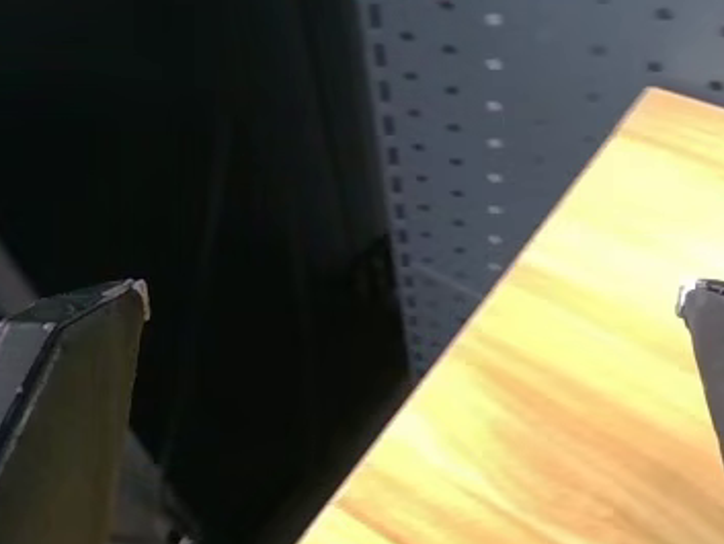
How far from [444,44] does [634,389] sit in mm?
278

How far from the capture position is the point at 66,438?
76 mm

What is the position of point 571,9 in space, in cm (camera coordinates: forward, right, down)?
(36.9, 9.6, -12.1)

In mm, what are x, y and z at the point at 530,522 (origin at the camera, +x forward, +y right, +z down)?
(223, 46, 69)

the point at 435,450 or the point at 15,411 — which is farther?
the point at 435,450

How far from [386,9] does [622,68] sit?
177 mm

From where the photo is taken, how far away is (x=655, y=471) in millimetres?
228

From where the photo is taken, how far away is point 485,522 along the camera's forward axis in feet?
0.74

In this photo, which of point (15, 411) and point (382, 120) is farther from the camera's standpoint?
point (382, 120)

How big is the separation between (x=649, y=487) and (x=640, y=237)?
9.6cm

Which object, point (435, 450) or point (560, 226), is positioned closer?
point (435, 450)

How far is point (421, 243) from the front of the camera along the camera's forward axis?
2.115 feet

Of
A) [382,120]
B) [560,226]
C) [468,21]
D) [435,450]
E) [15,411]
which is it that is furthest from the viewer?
[382,120]

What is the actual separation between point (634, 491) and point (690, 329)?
0.13m

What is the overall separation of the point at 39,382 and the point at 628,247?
0.25 meters

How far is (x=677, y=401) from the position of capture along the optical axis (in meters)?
0.24

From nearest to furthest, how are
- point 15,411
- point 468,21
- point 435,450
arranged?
point 15,411
point 435,450
point 468,21

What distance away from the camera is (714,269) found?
0.893 ft

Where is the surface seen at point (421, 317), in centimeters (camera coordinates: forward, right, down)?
(72.1, 5.1, 4.1)

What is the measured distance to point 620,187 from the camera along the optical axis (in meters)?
0.30

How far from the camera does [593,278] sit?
0.28 m

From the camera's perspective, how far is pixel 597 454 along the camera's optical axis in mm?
234

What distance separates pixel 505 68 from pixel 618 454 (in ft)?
0.86
